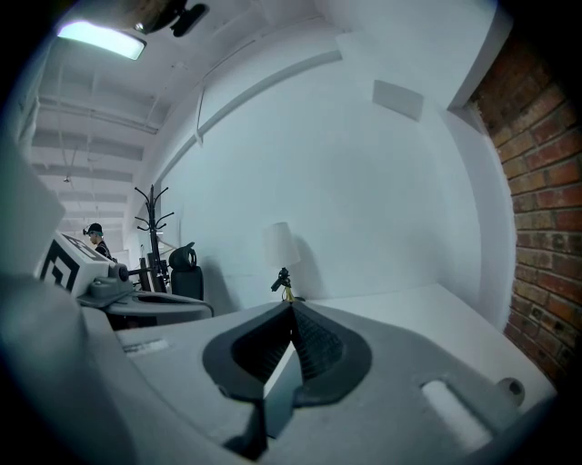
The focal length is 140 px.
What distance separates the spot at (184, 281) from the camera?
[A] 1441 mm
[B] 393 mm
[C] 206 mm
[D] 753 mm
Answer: D
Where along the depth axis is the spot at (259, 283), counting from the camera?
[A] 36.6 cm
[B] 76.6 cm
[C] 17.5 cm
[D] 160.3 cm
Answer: B
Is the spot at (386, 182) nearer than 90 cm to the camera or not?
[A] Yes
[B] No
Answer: A
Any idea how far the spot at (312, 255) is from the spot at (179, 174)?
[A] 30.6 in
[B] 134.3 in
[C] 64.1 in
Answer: C
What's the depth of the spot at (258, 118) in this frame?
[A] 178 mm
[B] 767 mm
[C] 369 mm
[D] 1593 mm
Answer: B
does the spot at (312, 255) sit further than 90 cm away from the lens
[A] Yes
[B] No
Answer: B
